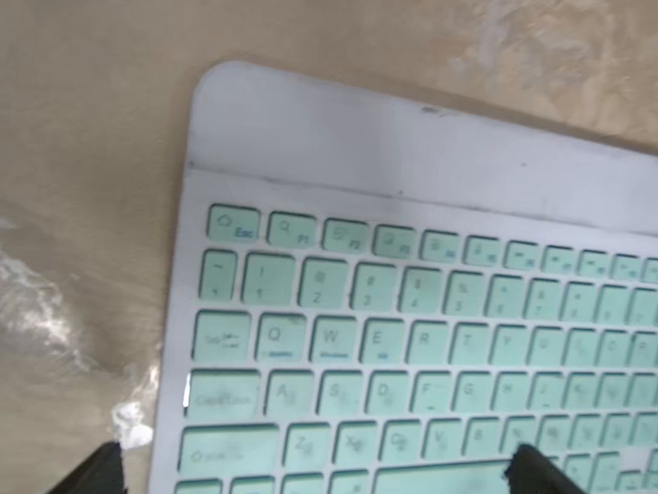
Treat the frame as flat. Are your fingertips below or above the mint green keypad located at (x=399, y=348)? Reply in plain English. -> The fingertips appear below the mint green keypad located at (x=399, y=348) in the frame.
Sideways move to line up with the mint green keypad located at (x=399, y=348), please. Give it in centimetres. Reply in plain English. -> Approximately 2.5 centimeters right.
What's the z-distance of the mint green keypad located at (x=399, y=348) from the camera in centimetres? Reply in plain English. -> Close to 13.6 centimeters.
